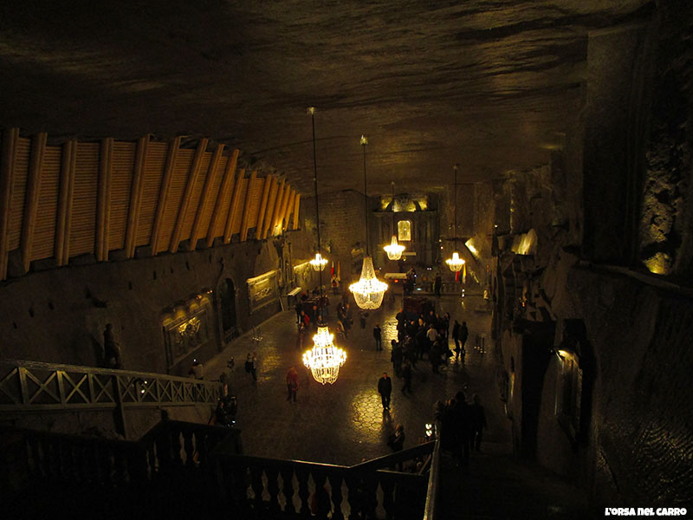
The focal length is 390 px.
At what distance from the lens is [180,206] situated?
941cm

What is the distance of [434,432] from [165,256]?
7.85 meters

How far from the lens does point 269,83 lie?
529 centimetres

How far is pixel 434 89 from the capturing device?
5.77 metres

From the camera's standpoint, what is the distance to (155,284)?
9.89m

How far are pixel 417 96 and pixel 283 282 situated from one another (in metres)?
12.0

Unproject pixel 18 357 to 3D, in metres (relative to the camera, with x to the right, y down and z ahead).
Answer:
(-5.37, 1.60, 6.46)

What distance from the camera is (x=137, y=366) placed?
361 inches

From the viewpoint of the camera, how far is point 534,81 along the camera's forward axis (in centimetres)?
546

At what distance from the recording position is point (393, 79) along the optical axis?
5266 millimetres

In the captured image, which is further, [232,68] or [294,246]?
[294,246]

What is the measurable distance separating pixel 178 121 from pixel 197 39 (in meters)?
3.38

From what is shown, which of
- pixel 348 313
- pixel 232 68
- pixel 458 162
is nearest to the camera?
pixel 232 68

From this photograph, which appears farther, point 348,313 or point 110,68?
point 348,313

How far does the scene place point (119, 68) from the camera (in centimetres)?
420

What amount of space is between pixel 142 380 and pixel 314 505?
4.82m

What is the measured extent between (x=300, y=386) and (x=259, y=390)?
1.03m

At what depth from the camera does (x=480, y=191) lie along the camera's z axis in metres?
16.7

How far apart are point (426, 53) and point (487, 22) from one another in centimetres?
81

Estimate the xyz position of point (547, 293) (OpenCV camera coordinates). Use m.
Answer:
(3.45, 0.57, 6.76)

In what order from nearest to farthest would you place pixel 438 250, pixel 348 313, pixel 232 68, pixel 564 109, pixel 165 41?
pixel 165 41 → pixel 232 68 → pixel 564 109 → pixel 348 313 → pixel 438 250

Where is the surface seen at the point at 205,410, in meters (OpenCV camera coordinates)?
(-3.20, 3.41, 8.96)

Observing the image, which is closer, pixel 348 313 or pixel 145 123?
pixel 145 123
